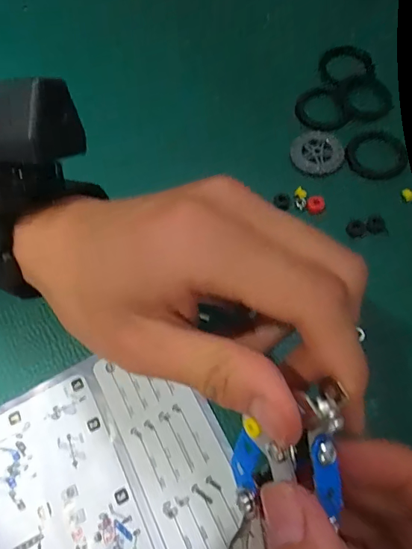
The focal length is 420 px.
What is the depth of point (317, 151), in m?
0.271
